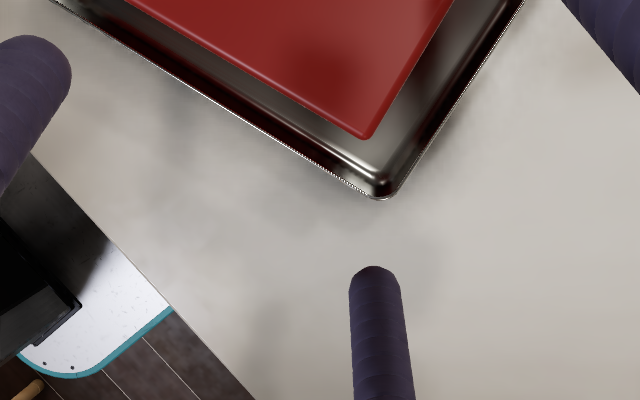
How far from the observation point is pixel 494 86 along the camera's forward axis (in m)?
0.261

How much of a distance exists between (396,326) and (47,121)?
0.106m

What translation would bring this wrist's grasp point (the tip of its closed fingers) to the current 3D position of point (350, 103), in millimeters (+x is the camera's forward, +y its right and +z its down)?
(70, 13, -15)

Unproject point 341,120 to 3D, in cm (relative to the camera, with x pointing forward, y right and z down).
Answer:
(21.1, 0.8, -3.1)

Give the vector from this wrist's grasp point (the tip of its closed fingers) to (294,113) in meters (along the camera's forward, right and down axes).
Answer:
(0.136, -0.012, -0.021)

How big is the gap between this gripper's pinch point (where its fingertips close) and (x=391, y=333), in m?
0.067

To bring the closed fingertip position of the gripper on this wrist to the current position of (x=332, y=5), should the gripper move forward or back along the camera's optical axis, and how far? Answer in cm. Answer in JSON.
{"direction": "forward", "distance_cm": 6.2}

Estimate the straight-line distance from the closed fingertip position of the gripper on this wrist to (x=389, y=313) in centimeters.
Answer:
6.4

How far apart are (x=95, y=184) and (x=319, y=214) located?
5.01 inches

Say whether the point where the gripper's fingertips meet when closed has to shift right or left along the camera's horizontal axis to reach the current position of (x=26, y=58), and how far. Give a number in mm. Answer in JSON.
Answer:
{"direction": "left", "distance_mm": 60}

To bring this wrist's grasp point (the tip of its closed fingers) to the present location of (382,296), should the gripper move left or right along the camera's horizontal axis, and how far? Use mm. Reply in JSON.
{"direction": "right", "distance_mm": 20}

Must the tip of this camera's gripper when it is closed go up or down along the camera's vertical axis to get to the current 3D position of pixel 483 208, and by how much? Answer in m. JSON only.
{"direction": "down", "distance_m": 0.027}

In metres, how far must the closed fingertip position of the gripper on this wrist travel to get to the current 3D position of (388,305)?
0.063

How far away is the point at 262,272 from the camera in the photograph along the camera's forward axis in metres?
0.301

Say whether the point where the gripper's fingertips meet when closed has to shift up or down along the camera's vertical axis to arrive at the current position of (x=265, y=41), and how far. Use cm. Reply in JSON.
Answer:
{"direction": "up", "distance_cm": 3.8}

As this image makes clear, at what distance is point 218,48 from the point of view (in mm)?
211

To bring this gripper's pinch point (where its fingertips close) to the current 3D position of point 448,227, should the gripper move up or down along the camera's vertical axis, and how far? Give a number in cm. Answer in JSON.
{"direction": "down", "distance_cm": 3.7}

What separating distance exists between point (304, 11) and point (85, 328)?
0.984m

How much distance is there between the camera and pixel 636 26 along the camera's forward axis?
62 mm

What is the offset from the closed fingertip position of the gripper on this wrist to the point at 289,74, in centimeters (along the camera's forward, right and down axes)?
(7.1, -1.1, -2.6)
